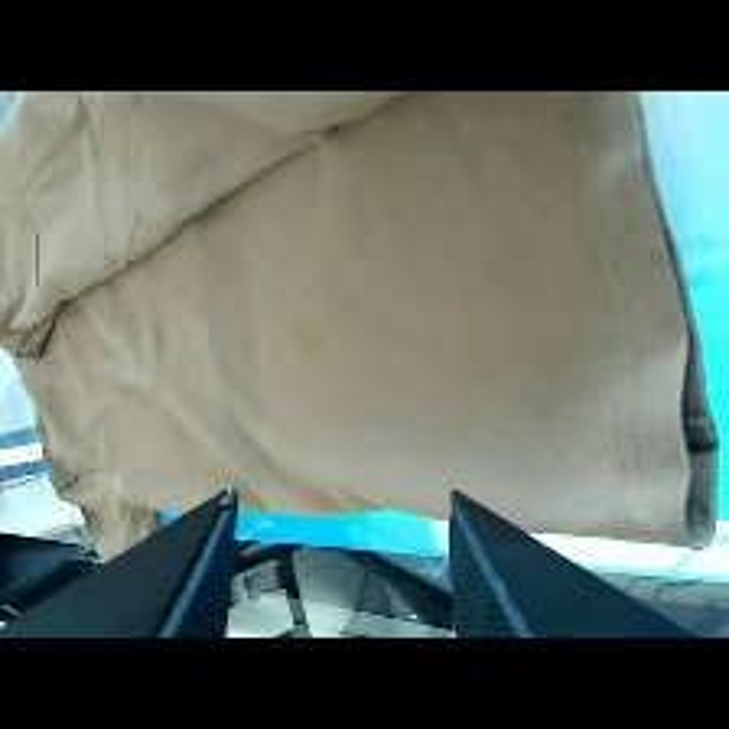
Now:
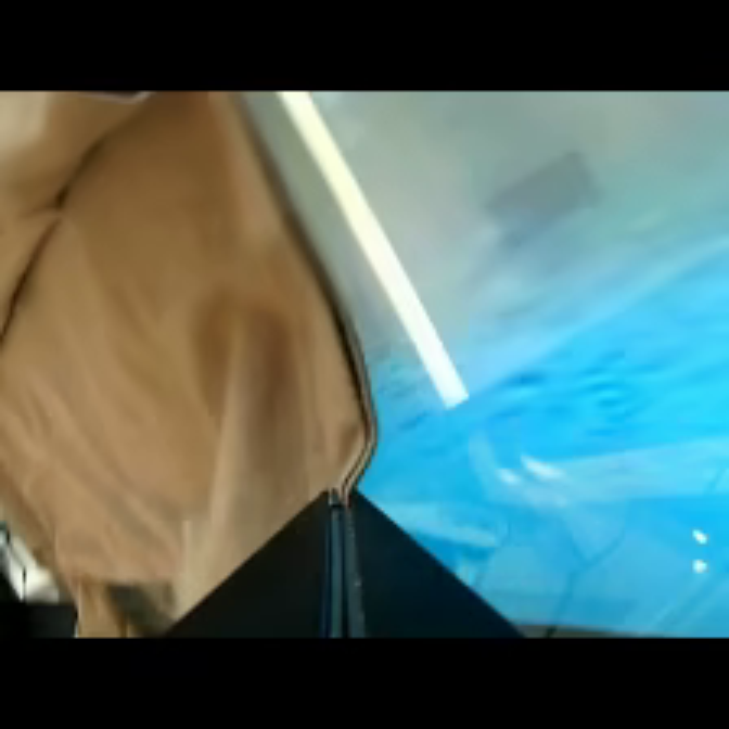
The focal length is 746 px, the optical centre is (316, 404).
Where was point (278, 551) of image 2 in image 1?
on the gripper
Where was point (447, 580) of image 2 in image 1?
on the gripper
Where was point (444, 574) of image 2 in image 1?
on the gripper
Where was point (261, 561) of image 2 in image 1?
on the gripper
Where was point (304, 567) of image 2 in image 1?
on the gripper
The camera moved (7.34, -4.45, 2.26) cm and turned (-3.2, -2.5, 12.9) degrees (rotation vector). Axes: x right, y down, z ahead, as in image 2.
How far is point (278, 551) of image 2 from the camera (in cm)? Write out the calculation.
Same point in image 1: it moves with the camera, so can't triangulate
Depth ≈ 15.4 cm
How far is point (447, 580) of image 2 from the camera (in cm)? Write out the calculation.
Same point in image 1: it moves with the camera, so can't triangulate
Depth ≈ 14.5 cm
